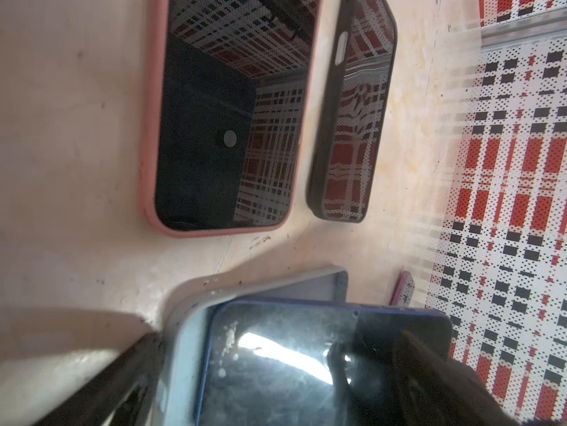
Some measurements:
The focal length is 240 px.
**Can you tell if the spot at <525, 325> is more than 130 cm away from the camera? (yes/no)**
No.

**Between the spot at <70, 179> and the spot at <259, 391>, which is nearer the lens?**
The spot at <70, 179>.

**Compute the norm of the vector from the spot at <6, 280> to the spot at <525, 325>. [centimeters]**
79.0 cm.

